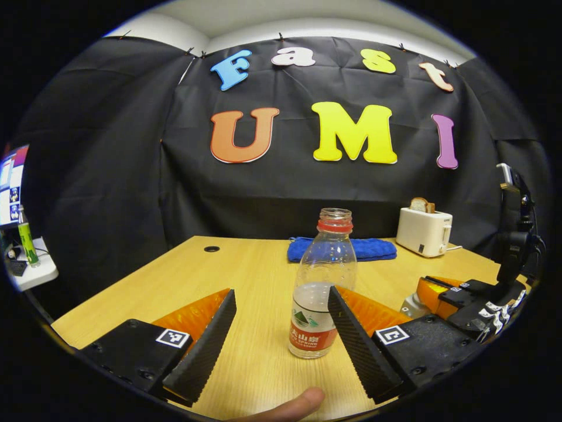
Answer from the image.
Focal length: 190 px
[request] From this vantage point, how far off is the wooden table near (256, 276) in centimeters? No need to be exact.
[reply] 41 cm.
[request] So which is further, the spot at (244, 157) or the spot at (360, 336)?
[reply] The spot at (244, 157).
[request] which is nearer, the spot at (411, 142) or the spot at (327, 323)
[reply] The spot at (327, 323).
[request] Tell me the distance from the viewpoint to the spot at (191, 172). I need it in centimeters. No need to be exact.
[reply] 71 cm.
[request] What's the depth of the spot at (329, 129) in this frame in centimeters? No need to be exact.
[reply] 64 cm.
[request] So is the spot at (231, 281) further from the camera than 20 cm, would you say?
[reply] Yep.
